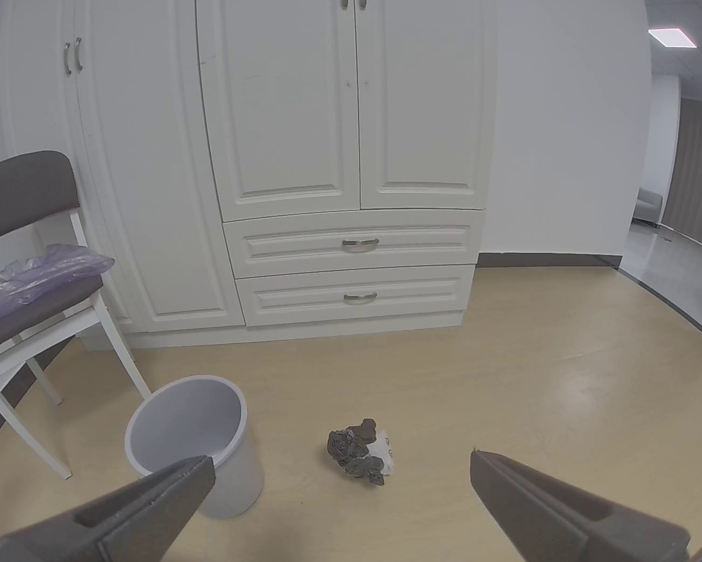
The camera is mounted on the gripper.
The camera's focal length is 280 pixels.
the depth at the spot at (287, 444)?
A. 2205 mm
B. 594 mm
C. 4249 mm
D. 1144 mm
B. 594 mm

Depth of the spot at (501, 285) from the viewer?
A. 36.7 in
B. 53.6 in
B. 53.6 in

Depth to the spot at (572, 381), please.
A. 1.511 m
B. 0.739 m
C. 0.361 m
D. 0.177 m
B. 0.739 m

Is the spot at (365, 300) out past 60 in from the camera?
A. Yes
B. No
B. No

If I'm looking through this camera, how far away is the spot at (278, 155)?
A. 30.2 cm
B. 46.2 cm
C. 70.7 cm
C. 70.7 cm

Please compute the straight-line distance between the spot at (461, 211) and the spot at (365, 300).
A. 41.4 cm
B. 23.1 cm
A. 41.4 cm

